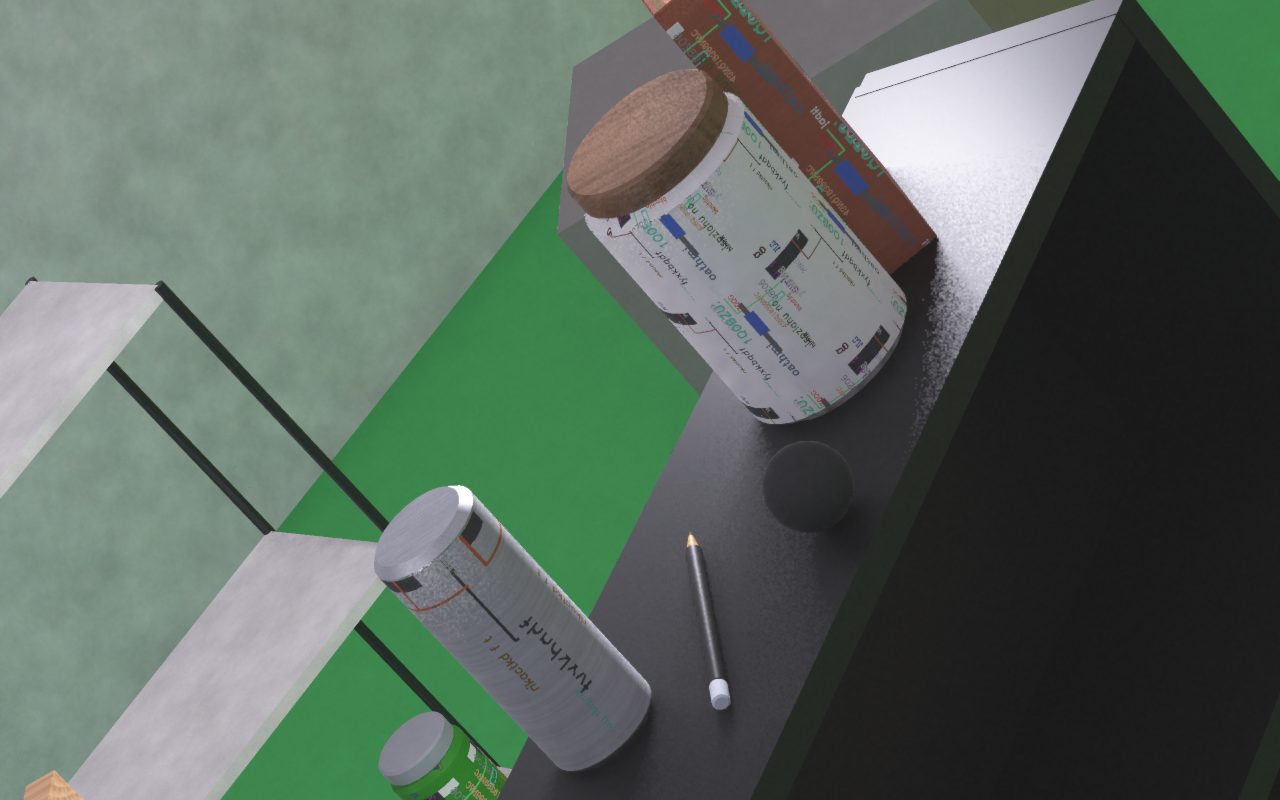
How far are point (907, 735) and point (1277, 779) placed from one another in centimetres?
28.6

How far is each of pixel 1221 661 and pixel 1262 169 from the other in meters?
0.236

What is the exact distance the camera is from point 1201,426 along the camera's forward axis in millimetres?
2615

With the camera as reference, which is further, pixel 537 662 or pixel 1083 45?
pixel 1083 45

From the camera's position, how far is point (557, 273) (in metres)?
5.887

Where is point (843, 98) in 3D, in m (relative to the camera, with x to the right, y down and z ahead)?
(0.174, -0.258, 4.439)

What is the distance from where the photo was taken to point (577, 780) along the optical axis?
7.330 ft

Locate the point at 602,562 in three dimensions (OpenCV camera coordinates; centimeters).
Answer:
(-3.8, 16.7, 533.3)

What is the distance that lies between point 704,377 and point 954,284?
227.5cm

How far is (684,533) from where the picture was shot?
233.0cm

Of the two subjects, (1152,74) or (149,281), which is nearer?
(1152,74)

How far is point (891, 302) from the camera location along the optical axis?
7.627ft

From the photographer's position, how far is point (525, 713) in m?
2.213

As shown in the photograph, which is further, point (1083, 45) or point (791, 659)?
point (1083, 45)

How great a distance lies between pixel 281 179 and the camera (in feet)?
19.239

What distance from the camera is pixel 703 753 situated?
2184 mm

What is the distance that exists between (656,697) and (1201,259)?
0.434 meters

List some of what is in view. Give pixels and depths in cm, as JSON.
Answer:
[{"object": "can", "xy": [513, 628], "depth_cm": 218.8}]
